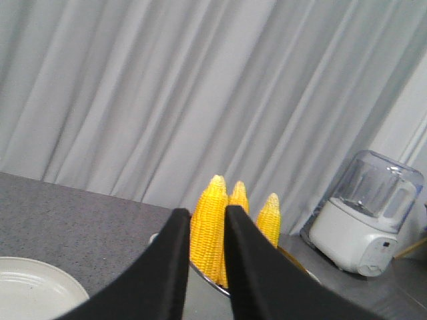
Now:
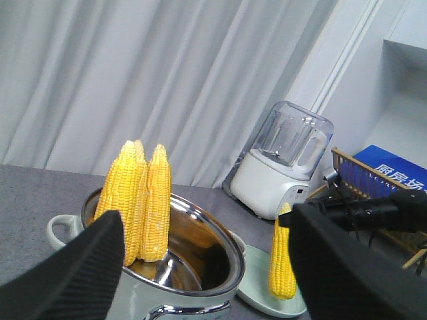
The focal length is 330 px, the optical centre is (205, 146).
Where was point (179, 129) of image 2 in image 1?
[258, 173]
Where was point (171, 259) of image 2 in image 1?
hidden
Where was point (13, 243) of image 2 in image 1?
[117, 259]
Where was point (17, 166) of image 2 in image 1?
[121, 198]
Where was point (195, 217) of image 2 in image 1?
hidden
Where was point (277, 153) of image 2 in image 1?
[360, 203]
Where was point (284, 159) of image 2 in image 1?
[368, 209]
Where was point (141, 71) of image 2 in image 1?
[226, 120]
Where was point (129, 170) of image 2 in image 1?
[216, 200]
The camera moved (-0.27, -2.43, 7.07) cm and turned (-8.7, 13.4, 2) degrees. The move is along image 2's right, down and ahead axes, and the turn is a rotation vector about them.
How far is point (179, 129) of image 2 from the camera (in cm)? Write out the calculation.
In image 1: (258, 173)
Lens distortion: small
With the camera's turn undone = (258, 173) rotated by (8.7, -13.4, -2) degrees = (180, 122)
Disparity in y = 122 - 129 = -7 px, too small to triangulate
Depth by eye ≈ 91.7 cm
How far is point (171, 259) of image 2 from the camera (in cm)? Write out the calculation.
In image 1: hidden, so can't triangulate
Depth by eye ≈ 53.6 cm
